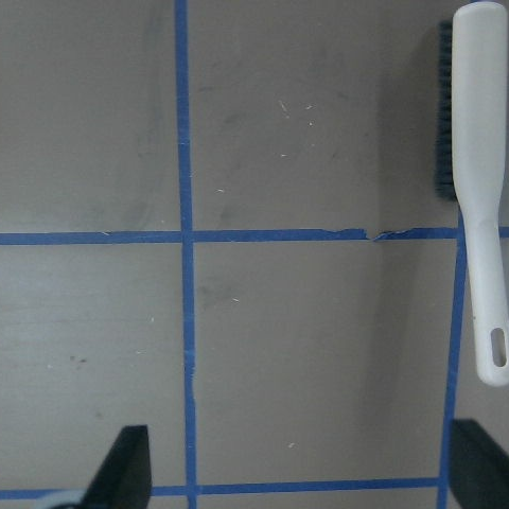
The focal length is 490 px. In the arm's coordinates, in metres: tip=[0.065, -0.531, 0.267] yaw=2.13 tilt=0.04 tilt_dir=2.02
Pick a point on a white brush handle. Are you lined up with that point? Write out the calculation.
White brush handle: pixel (479, 23)
Spot straight below the gripper: (261, 289)
Error right in the picture ≈ 0.154 m
Error up in the picture ≈ 0.196 m
Picture right, in the arm's axes = (cos(yaw), sin(yaw)) = (cos(2.13), sin(2.13)) = (-0.531, 0.848)
Picture up, in the arm's axes = (-sin(yaw), cos(yaw)) = (-0.848, -0.531)
Move = error right × picture right + error up × picture up = 0.154 × (-0.531, 0.848) + 0.196 × (-0.848, -0.531) = (-0.248, 0.027) m
Goal = tip + move = (0.065, -0.531) + (-0.248, 0.027) = (-0.183, -0.504) m
Length of the move = √((-0.248)² + 0.027²) = 0.249 m
Lined up (within 0.02 m)? 0.249 ≥ 0.02, so no
